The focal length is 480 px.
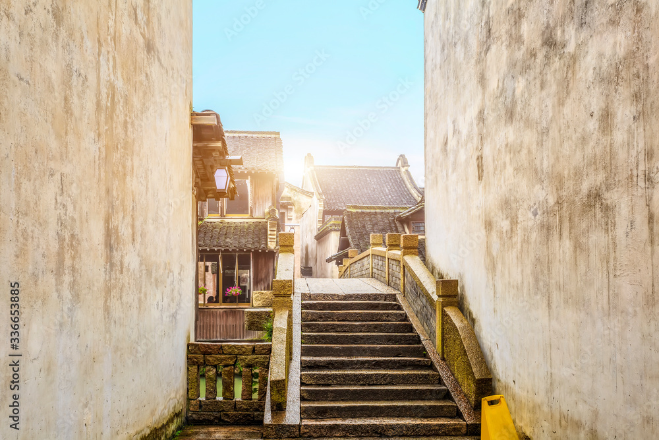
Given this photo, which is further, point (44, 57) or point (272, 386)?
point (272, 386)

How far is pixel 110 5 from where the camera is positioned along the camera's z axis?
4.33 metres

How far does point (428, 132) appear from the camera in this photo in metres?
10.6

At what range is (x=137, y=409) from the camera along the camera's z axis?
199 inches

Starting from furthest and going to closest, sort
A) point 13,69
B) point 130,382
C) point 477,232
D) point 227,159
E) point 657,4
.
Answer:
point 227,159 > point 477,232 > point 130,382 > point 657,4 > point 13,69

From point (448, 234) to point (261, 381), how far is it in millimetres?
4302

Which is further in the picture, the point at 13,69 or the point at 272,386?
the point at 272,386

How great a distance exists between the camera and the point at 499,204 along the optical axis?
21.8ft

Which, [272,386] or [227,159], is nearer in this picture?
[272,386]

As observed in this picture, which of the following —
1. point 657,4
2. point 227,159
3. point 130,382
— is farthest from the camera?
point 227,159

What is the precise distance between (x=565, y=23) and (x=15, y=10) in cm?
483

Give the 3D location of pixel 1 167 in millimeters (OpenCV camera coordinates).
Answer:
(-1817, -289, 2635)

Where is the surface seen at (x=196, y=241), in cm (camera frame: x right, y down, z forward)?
(-253, 41, 903)

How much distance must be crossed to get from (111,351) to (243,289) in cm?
1273

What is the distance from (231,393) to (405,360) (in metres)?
2.93

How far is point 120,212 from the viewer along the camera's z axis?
4.63 metres

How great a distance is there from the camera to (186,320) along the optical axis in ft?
25.4

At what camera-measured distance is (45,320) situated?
3.12 m

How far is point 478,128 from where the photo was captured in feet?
24.6

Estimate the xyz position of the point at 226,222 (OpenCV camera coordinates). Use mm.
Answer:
(-3803, 97, 17531)

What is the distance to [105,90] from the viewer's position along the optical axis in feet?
13.7

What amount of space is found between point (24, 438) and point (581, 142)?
5.06 m

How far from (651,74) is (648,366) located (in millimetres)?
2250
